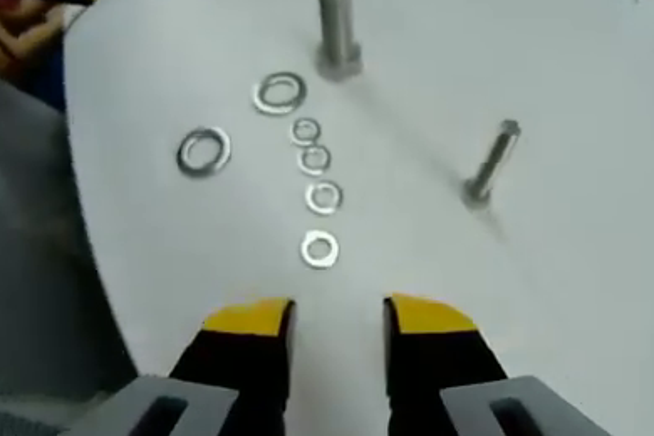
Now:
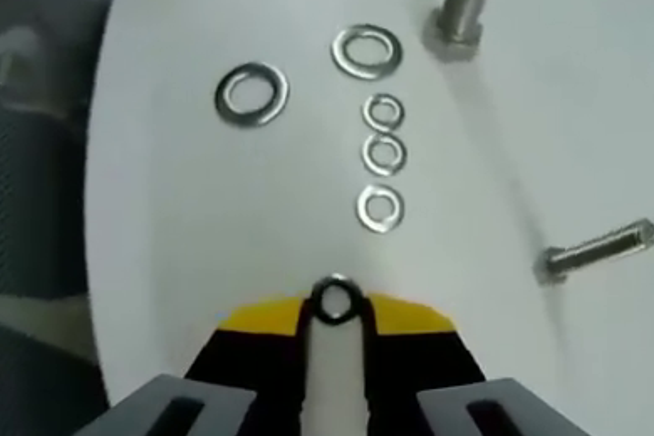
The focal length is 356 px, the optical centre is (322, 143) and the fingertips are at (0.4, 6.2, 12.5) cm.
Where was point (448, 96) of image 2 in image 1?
[349, 104]
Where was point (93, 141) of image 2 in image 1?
[91, 231]
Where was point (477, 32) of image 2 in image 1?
[356, 50]
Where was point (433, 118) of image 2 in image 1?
[342, 123]
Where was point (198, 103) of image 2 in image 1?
[165, 171]
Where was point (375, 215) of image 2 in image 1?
[322, 203]
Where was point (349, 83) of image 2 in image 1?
[273, 120]
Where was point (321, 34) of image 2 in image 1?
[240, 91]
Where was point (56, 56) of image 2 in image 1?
[31, 174]
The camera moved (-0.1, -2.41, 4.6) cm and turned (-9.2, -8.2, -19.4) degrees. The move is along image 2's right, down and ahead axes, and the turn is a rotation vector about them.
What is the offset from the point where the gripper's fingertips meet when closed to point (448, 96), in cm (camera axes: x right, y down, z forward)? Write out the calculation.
Match in image 1: (349, 104)
Lens distortion: small
Without the rotation = (349, 104) rotated by (9.2, 8.2, 19.4) degrees = (424, 65)
Disparity in y = 65 - 96 = -31 px
Pixels from centre = 65 - 143 = -78 px
Depth = (focal length * move down - pixels from centre * move ahead) / disparity = (356 * (-2.41) - (-78) * 4.6) / (-31) = (-857.96 - (-358.8)) / (-31) = -499.16 / (-31) = 16.1 cm
Right of the camera ~ 6.0 cm
Down from the camera ~ -2.2 cm
From the fingertips = (right, down, depth) - fingertips = (6.0, -2.2, 16.1) - (0.4, 6.2, 12.5) = (5.6, -8.4, 3.6) cm
Between the fingers? no
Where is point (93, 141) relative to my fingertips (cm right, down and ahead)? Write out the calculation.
Match in image 1: (91, 231)
Lens distortion: too large to triangulate
Depth ~ 16.0 cm
Right of the camera ~ -12.1 cm
Down from the camera ~ -0.1 cm
From the fingertips = (right, down, depth) - fingertips = (-12.1, -0.1, 16.0) - (0.4, 6.2, 12.5) = (-12.5, -6.3, 3.5) cm
Between the fingers? no
